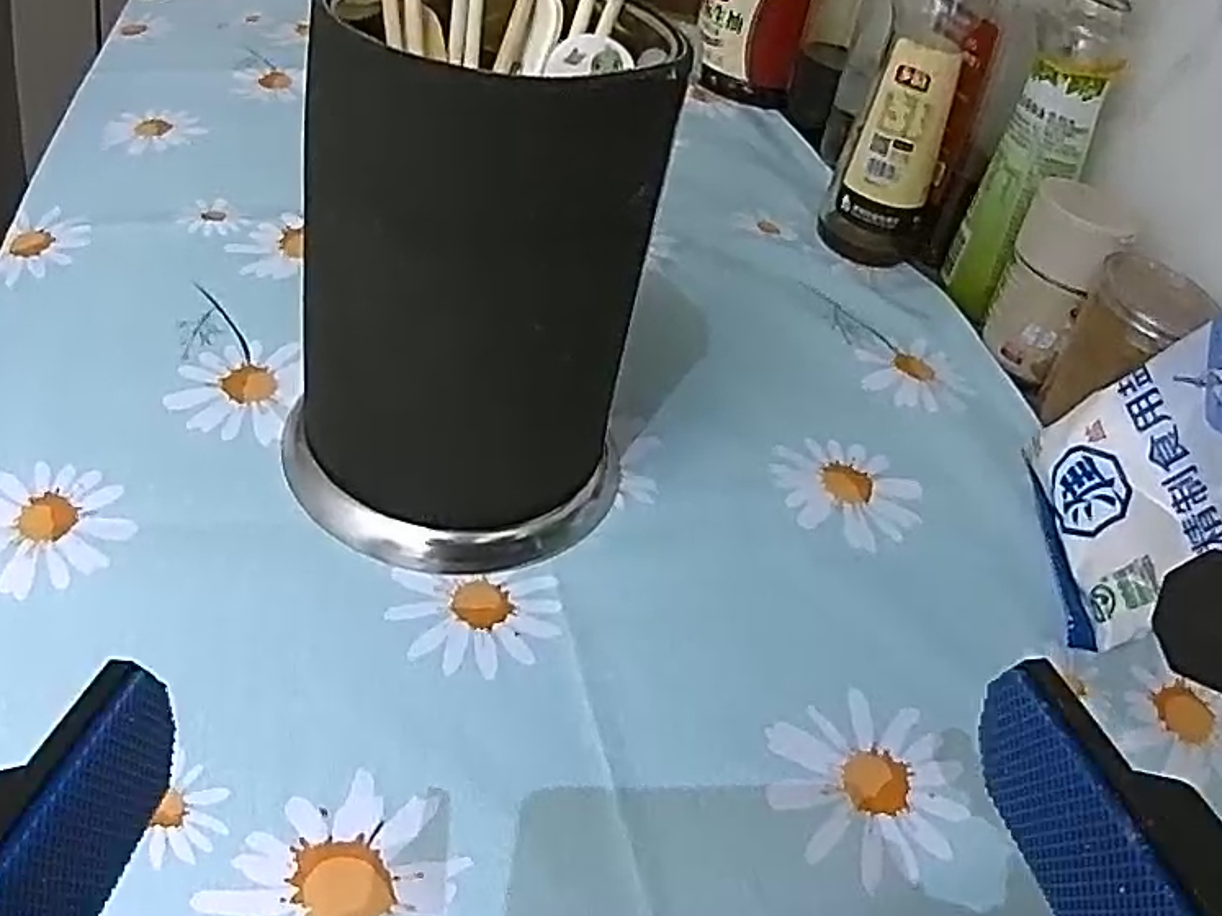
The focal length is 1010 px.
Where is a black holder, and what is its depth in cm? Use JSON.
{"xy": [491, 265], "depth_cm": 26.1}
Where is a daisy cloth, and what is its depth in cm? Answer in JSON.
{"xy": [745, 314], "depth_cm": 46.9}
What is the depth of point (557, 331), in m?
0.282
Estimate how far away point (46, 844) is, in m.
0.075
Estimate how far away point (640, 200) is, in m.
0.271
